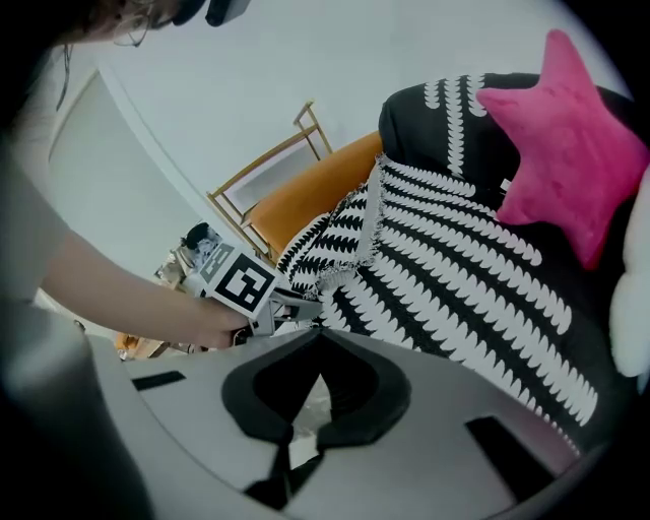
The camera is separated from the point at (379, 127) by 0.451 m.
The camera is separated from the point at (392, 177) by 0.457 m.
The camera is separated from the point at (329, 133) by 0.841 m.
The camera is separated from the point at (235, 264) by 0.155 m.
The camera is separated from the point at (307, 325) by 0.288 m.
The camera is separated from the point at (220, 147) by 0.773 m.
